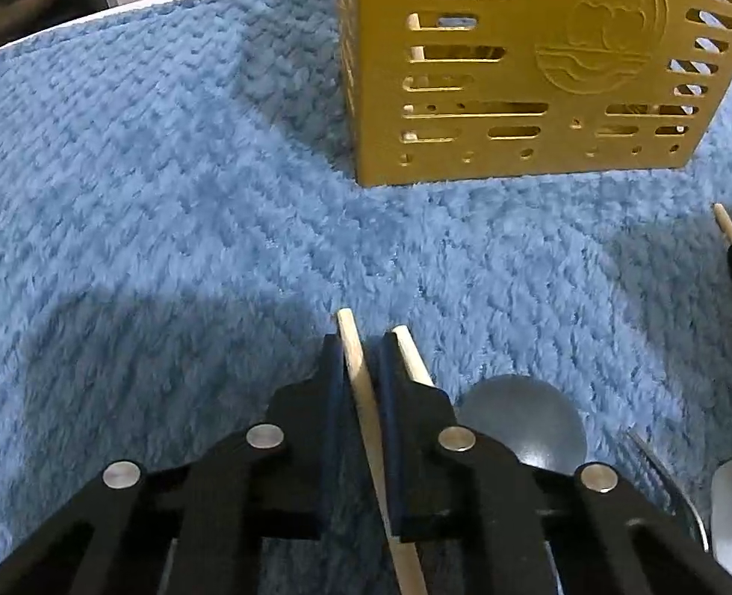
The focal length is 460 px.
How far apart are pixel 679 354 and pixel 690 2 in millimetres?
112

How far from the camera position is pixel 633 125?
5.50 inches

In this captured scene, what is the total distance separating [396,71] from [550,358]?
0.299 ft

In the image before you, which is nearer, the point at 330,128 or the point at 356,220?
the point at 356,220

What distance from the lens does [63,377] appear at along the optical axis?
4.68 inches

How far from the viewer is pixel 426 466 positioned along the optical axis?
0.07 metres

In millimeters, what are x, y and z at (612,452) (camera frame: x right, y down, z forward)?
(68, 45, 110)

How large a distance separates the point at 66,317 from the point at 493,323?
134mm

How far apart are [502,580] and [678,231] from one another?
0.15 meters

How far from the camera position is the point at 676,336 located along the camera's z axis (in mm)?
126

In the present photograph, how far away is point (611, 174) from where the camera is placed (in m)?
0.16

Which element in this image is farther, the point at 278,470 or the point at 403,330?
the point at 403,330

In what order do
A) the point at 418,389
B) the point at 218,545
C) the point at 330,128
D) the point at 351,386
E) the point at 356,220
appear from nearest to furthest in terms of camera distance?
1. the point at 218,545
2. the point at 418,389
3. the point at 351,386
4. the point at 356,220
5. the point at 330,128

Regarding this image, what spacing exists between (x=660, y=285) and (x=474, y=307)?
0.226 ft

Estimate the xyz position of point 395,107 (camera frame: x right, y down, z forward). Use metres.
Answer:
(0.009, -0.055, 0.127)

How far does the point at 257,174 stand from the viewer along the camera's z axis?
0.16 m

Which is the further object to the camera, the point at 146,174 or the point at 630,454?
the point at 146,174

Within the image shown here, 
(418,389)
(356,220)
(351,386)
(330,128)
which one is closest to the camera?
(418,389)

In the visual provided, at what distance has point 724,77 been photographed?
4.73 inches

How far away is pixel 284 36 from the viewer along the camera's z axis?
0.20 meters

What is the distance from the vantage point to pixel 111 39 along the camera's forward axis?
0.690 feet

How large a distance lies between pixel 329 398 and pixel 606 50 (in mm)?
125

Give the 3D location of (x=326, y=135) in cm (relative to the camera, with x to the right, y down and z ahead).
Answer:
(-1.5, -6.1, 16.7)
